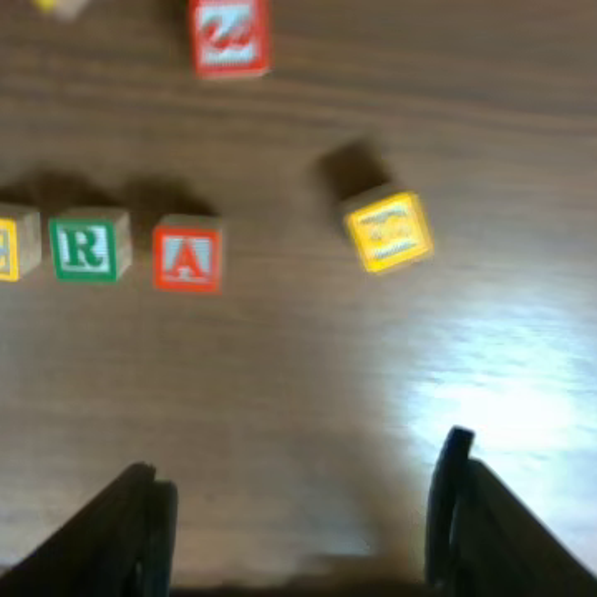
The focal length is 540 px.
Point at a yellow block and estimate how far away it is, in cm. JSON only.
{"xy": [387, 223], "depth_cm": 25.2}
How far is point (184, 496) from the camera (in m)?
0.35
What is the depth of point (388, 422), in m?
0.33
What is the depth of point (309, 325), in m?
0.30
